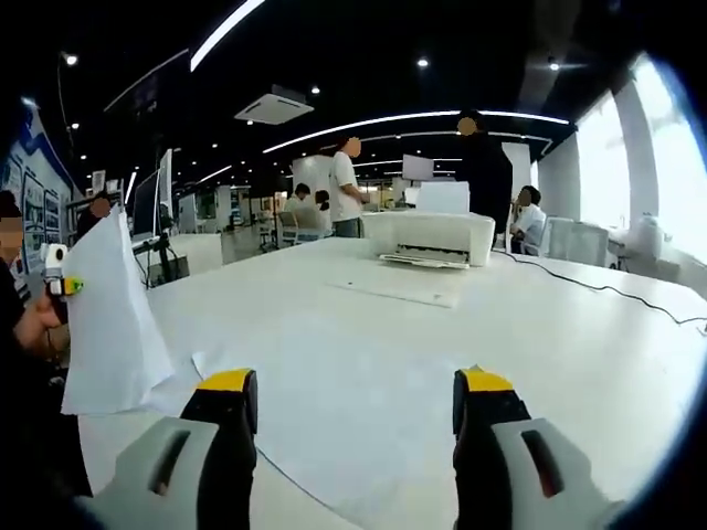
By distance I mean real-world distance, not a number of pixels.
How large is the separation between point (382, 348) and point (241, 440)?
0.250 metres

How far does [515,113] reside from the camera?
8.392 ft

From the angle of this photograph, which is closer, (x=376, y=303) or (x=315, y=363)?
(x=315, y=363)

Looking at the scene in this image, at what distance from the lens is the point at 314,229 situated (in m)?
3.211

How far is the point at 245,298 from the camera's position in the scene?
461 millimetres

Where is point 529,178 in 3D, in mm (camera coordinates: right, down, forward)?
(3975, -2047, 3883)

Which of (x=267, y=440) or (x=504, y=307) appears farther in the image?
(x=504, y=307)

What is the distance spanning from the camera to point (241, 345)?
29.2cm

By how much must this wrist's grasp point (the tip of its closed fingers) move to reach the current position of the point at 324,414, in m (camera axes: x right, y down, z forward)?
(-0.040, 0.081, 0.056)

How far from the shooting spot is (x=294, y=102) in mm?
2572

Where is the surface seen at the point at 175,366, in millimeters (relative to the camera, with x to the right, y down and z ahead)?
(-241, 131, 222)

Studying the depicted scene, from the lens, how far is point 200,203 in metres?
4.446

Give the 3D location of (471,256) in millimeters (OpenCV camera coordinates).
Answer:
(348, -35, 634)

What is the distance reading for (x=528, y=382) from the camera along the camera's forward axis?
0.184 meters

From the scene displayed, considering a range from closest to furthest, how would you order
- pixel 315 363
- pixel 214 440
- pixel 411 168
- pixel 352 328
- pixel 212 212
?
1. pixel 214 440
2. pixel 315 363
3. pixel 352 328
4. pixel 411 168
5. pixel 212 212

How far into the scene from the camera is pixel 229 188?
15.105 feet

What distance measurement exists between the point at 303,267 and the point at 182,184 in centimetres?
579.4

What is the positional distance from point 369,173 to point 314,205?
2542 millimetres

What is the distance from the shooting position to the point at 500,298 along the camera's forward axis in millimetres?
411

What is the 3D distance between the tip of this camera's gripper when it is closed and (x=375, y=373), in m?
0.130

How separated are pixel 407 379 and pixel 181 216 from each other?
179.77 inches

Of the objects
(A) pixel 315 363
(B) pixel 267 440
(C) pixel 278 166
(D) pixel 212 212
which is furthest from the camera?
(C) pixel 278 166

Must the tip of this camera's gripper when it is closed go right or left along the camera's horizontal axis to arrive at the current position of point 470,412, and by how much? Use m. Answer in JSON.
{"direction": "right", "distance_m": 0.033}

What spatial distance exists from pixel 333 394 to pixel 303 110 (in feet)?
12.383

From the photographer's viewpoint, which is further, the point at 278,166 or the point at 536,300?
the point at 278,166

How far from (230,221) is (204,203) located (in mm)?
840

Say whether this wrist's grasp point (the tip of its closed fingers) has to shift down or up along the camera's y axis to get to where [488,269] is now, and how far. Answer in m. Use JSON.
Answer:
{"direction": "up", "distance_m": 0.050}
